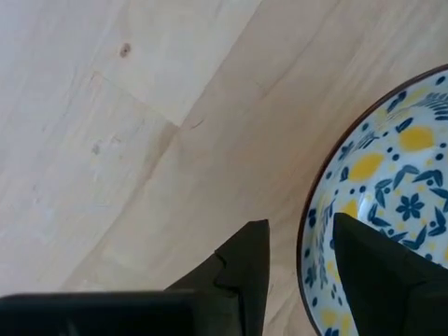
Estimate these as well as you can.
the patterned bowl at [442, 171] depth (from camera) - 13 cm.
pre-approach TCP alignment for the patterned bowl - Right by 7 cm, then up by 1 cm.
